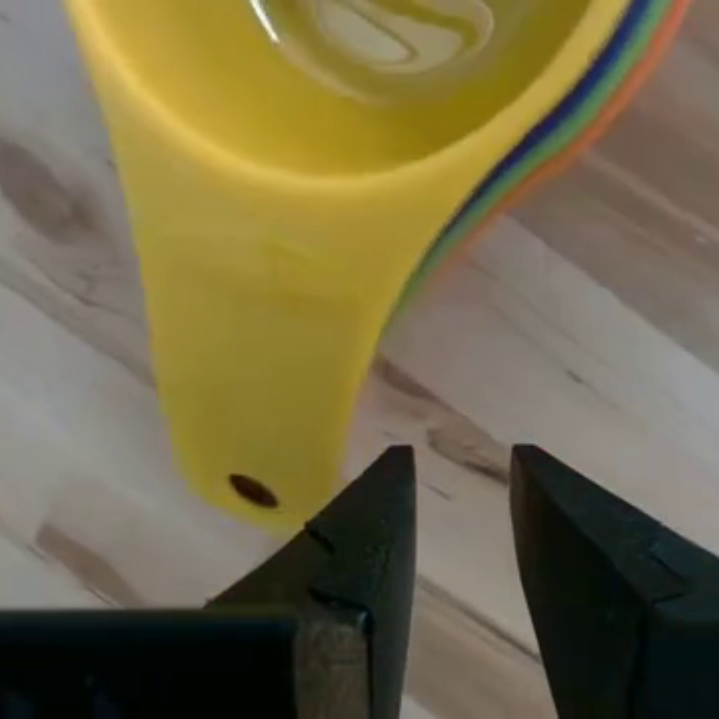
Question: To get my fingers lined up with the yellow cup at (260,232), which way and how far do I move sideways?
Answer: 2.9 cm left

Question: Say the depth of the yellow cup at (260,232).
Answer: 8.3 cm

